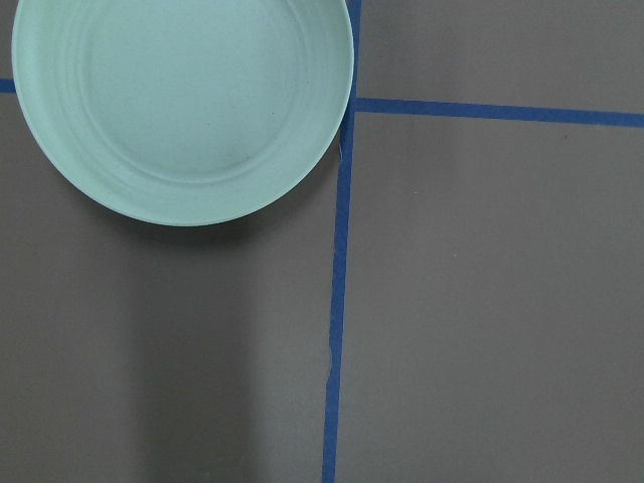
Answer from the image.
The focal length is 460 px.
(1) how far is the surface at x=527, y=449 from the mint plate @ x=182, y=100 in real life
Answer in cm.
Solution: 37.5 cm
(2) How far is the surface at x=315, y=69 located from the surface at x=327, y=316? Answer in cm.
Solution: 18.2 cm
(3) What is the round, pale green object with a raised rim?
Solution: A plate
(4) depth of the mint plate @ x=182, y=100
Answer in cm.
Solution: 33.7 cm
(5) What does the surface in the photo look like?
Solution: It is a plain dark grey surface marked with blue lines.
(6) For this image, determine the depth of the surface at x=327, y=316. Answer in cm.
Solution: 35.4 cm
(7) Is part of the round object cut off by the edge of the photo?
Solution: Yes, at the top.
